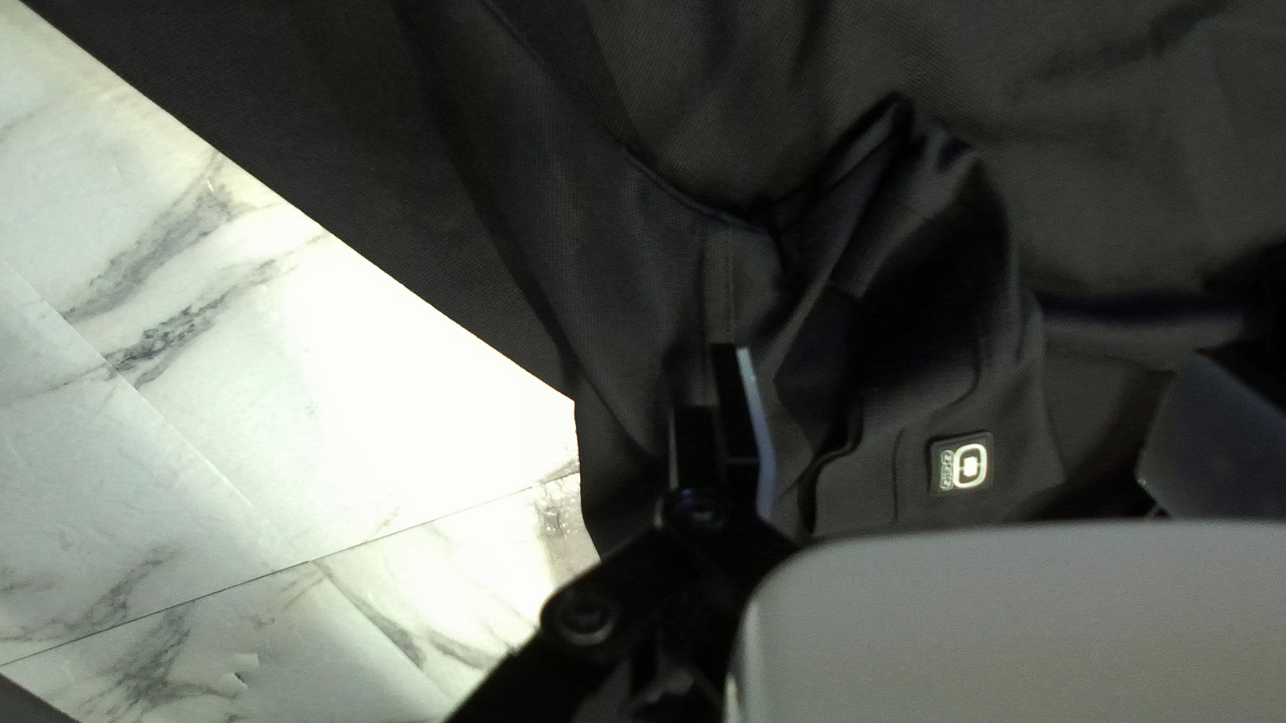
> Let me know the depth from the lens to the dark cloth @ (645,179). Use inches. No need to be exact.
7 inches.
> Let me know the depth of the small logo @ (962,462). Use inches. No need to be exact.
10 inches.
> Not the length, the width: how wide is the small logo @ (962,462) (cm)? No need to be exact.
2 centimeters.
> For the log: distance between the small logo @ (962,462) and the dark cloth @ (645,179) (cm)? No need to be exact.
14 centimeters.
